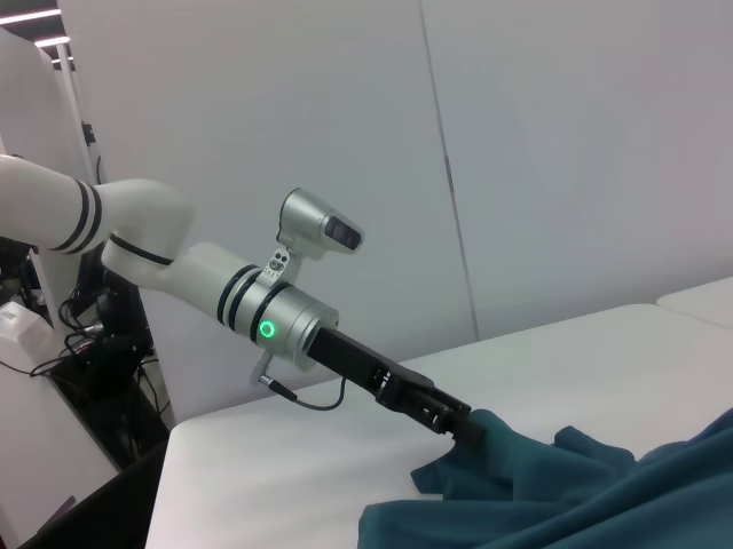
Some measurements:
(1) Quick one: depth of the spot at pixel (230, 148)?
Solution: Roughly 902 mm
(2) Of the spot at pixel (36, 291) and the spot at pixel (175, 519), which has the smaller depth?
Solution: The spot at pixel (175, 519)
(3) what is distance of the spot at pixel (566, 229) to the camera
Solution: Roughly 990 mm
